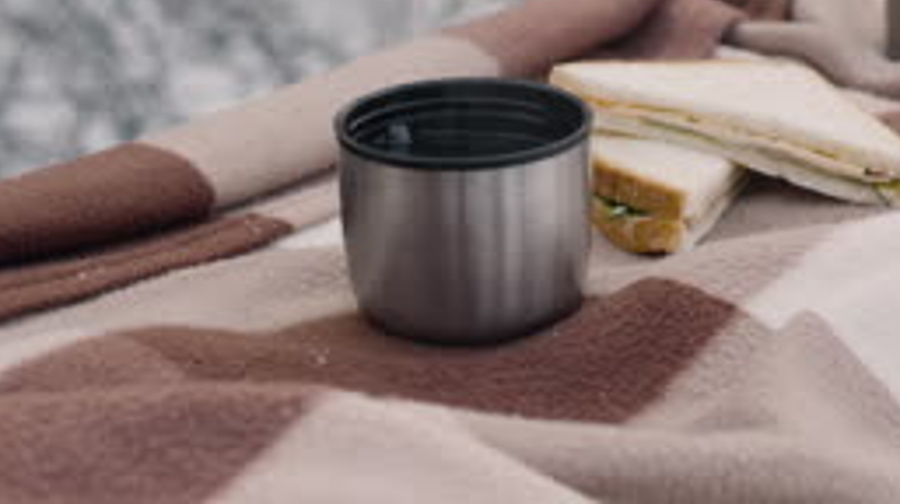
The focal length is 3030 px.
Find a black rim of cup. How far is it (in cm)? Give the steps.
Position in the image: (464, 124)
Edges: (334, 127), (586, 120)
Span in the image = √((586 - 334)² + (127 - 120)²) = 252 px
Actual span ≈ 7.9 cm
Distance from the camera = focal length · actual span / span in the image = 3030 · 7.9 / 252 = 95.0 cm
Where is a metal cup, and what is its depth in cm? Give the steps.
Position in the image: (464, 208)
Edges: (464, 341), (467, 78)
Span in the image = √((467 - 464)² + (341 - 78)²) = 263 px
Actual span ≈ 7.9 cm
Distance from the camera = focal length · actual span / span in the image = 3030 · 7.9 / 263 = 91.0 cm
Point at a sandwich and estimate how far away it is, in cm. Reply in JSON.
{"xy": [754, 120], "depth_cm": 101.3}
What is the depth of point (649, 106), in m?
1.019
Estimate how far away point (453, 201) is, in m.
0.893
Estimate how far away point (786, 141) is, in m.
1.013
